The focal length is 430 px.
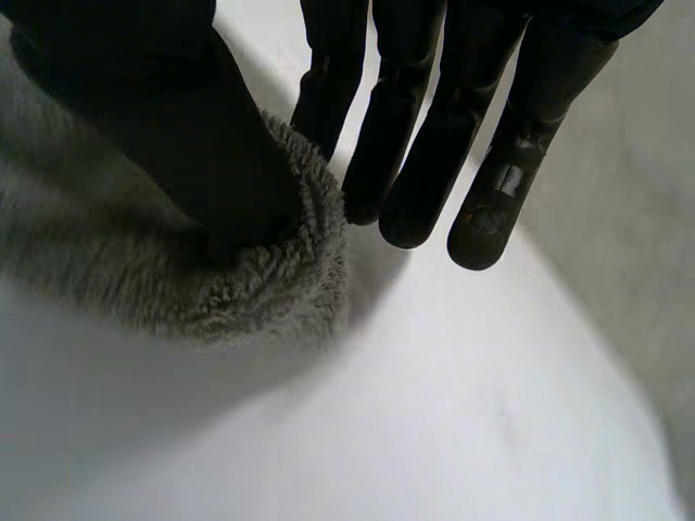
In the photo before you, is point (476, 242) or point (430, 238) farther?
point (430, 238)

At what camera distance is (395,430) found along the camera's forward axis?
0.215 m

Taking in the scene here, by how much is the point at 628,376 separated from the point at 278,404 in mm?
606

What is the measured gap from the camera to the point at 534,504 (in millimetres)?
261

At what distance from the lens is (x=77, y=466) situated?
0.391 ft

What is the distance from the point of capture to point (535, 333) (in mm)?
425

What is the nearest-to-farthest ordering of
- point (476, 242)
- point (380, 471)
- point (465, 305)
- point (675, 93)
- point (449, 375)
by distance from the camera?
1. point (476, 242)
2. point (380, 471)
3. point (449, 375)
4. point (465, 305)
5. point (675, 93)

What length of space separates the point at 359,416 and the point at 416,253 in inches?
6.34

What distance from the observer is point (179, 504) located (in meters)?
0.132

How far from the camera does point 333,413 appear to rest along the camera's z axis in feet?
0.636

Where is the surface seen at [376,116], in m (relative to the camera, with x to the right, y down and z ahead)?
(0.010, -0.045, 0.136)

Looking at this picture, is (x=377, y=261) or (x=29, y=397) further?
(x=377, y=261)

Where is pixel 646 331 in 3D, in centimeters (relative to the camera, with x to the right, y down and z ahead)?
(41.2, 10.2, 57.6)

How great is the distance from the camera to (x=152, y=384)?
14.6cm

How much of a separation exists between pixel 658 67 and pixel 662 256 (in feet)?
0.762

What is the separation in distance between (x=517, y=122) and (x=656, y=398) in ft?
2.140

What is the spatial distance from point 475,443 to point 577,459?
14.2 centimetres

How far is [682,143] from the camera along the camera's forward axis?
1.676 ft

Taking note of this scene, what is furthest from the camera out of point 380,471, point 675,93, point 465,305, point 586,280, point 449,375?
point 586,280

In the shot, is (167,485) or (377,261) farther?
(377,261)

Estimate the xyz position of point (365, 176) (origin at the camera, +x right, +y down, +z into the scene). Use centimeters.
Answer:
(0.7, -2.6, 13.8)

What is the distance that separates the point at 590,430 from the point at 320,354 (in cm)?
31.4

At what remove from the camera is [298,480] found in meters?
0.164
